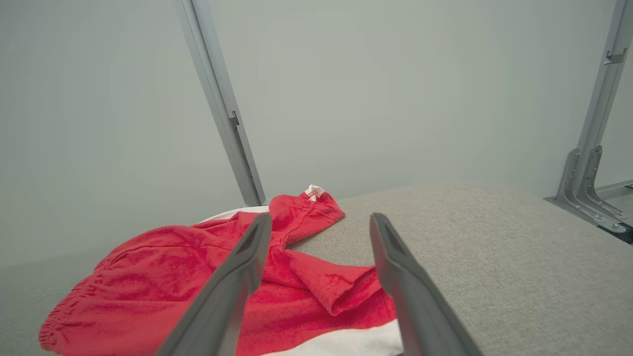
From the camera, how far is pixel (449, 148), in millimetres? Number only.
682
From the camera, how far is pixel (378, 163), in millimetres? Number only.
694
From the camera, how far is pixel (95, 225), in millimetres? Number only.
726
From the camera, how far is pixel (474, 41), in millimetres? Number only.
567
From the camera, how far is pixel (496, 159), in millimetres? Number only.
705
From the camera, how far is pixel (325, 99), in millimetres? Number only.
611
